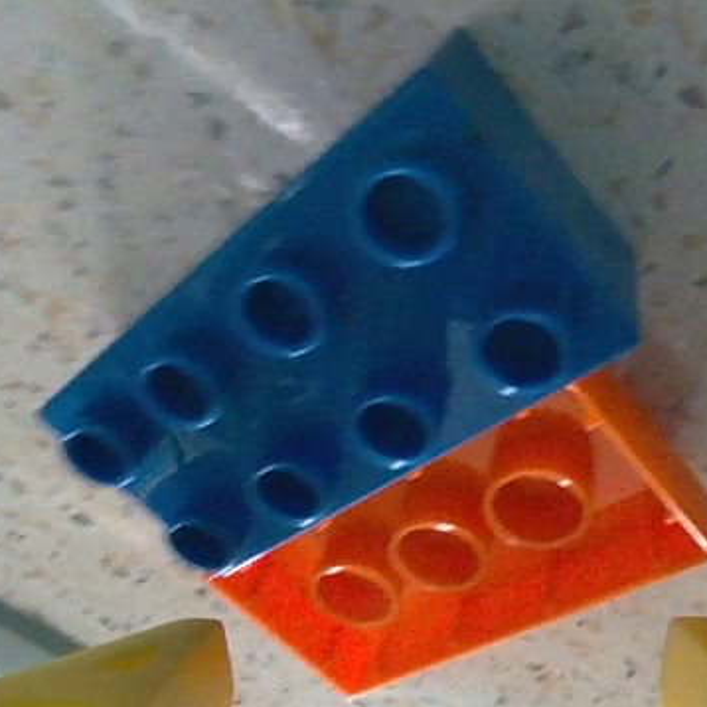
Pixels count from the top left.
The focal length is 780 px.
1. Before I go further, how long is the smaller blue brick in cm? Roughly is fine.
6 cm end to end.
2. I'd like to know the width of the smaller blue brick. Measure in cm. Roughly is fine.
3 cm
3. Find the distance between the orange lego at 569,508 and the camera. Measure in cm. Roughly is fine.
It's roughly 9 cm from the lens.
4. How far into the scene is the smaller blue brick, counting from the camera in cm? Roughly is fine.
Somewhere near 7 cm.
